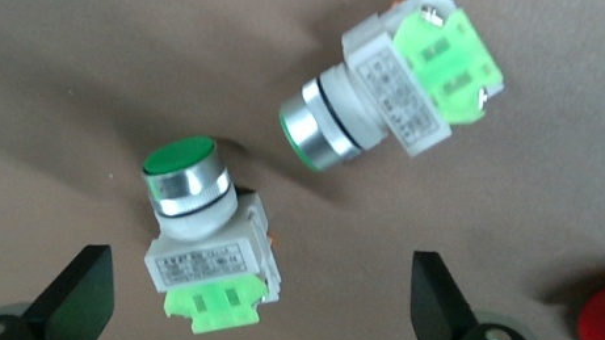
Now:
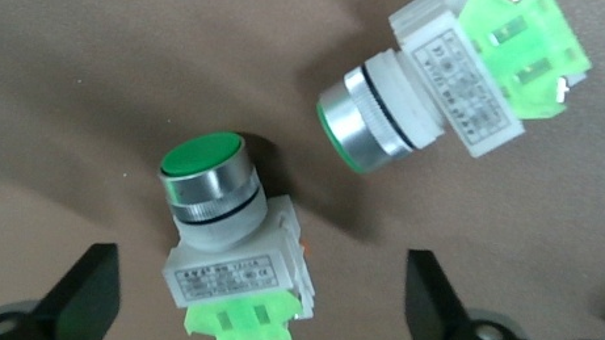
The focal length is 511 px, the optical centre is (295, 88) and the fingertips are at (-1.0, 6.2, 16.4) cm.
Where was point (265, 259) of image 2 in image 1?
[235, 247]
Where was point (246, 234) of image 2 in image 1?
[218, 225]
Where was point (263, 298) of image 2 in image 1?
[233, 282]
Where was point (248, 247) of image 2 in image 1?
[220, 237]
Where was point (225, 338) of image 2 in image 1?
[200, 319]
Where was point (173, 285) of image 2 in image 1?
[154, 272]
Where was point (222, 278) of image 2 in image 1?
[197, 265]
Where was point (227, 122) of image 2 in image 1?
[202, 126]
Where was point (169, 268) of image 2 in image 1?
[151, 256]
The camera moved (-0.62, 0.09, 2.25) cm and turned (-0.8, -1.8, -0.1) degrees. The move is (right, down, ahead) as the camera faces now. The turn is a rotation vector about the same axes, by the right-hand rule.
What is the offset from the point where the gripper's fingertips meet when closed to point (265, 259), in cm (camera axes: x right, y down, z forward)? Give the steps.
Match in image 1: (235, 247)
Lens distortion: small
With the camera's turn undone = (235, 247) rotated by (0.8, 1.8, 0.1) degrees = (251, 239)
Parallax in y = 239 - 259 = -20 px
Pixels from centre = 239 - 88 = 151 px
Depth = (focal length × move down - pixels from centre × move ahead) / parallax = (511 × 0.09 - 151 × 2.25) / (-20) = (45.99 - 339.75) / (-20) = -293.76 / (-20) = 14.7 cm
Right of the camera = (x - centre x) × depth / focal length = (265 - 295) × 14.7 / 511 = -0.9 cm
Down from the camera = (y - centre y) × depth / focal length = (259 - 88) × 14.7 / 511 = 4.9 cm
Offset = (right, down, depth) - fingertips = (-0.9, 4.9, 14.7) - (-1.0, 6.2, 16.4) = (0.1, -1.3, -1.7) cm
Between the fingers? maybe
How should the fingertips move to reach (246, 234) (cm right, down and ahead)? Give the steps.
Match in image 1: (218, 225)
Lens distortion: small
With the camera's turn undone = (218, 225) rotated by (0.8, 1.8, 0.1) degrees = (234, 217)
Parallax in y = 217 - 234 = -17 px
Pixels from centre = 217 - 88 = 129 px
Depth = (focal length × move down - pixels from centre × move ahead) / parallax = (511 × 0.09 - 129 × 2.25) / (-17) = (45.99 - 290.25) / (-17) = -244.26 / (-17) = 14.4 cm
Right of the camera = (x - centre x) × depth / focal length = (246 - 295) × 14.4 / 511 = -1.4 cm
Down from the camera = (y - centre y) × depth / focal length = (234 - 88) × 14.4 / 511 = 4.1 cm
Offset = (right, down, depth) - fingertips = (-1.4, 4.1, 14.4) - (-1.0, 6.2, 16.4) = (-0.4, -2.1, -2.0) cm
Between the fingers? no
